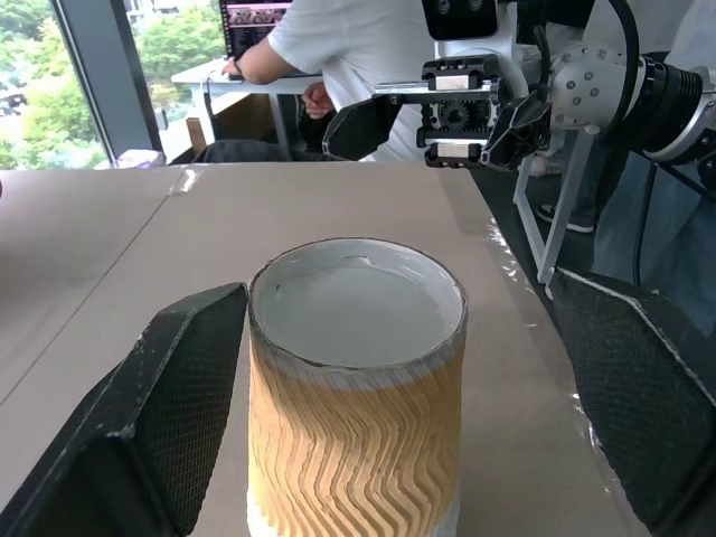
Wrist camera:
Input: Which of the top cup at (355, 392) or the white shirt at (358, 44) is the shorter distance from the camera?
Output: top cup
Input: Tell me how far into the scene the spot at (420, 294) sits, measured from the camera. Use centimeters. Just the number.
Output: 10.1
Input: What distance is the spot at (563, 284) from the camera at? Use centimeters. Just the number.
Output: 9.7
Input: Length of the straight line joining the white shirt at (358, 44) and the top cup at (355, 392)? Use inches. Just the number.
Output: 37.8
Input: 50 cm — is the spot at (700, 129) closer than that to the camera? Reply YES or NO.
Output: YES
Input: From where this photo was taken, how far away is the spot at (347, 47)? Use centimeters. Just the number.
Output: 91.7
